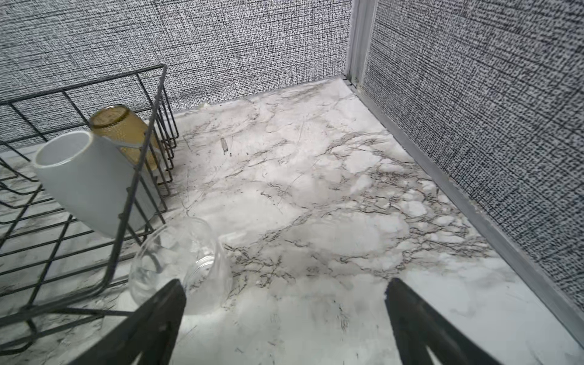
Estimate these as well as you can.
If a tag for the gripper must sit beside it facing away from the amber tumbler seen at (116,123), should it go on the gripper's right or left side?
Right.

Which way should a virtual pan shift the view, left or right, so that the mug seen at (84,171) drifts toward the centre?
Left.

